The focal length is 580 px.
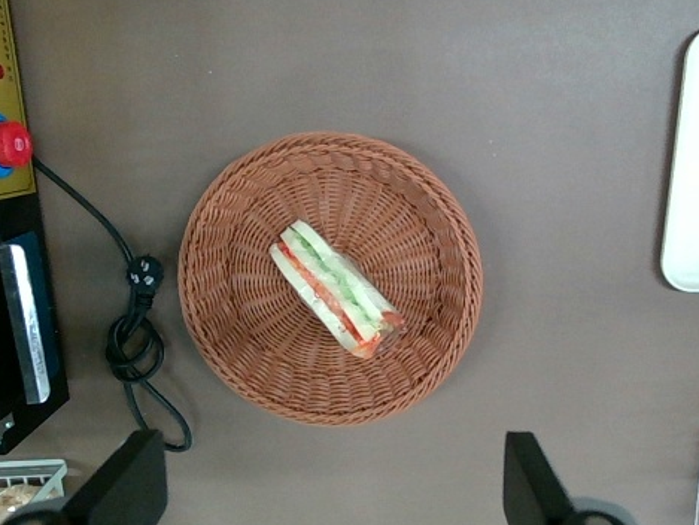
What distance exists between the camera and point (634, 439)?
637 mm

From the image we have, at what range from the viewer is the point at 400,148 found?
1.899ft

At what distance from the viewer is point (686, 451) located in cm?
63.6

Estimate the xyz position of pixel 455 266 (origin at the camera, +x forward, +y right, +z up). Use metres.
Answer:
(0.567, 0.105, -0.004)

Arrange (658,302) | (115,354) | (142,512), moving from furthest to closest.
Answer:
(115,354), (658,302), (142,512)

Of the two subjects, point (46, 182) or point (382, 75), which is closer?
point (382, 75)

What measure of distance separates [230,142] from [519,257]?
0.320 meters

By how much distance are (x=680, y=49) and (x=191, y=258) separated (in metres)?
0.513

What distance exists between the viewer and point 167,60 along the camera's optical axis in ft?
1.884

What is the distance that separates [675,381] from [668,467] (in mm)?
107

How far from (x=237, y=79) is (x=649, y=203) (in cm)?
43.4

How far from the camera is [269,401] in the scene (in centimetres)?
59.8

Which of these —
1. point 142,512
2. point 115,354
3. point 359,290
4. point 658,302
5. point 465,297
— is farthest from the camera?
point 115,354

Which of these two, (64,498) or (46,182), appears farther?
(64,498)

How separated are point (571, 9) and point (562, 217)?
201 millimetres

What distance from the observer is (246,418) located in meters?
0.663

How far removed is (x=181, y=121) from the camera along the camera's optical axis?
23.14 inches

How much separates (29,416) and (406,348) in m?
0.377

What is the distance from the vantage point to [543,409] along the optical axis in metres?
0.636

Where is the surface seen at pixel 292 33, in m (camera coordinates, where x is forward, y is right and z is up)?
(0.560, -0.054, 0.222)

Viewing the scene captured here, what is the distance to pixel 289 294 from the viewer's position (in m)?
0.606

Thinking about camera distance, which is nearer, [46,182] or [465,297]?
[465,297]

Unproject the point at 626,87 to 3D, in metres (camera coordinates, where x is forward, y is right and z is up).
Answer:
(0.548, 0.272, 0.172)
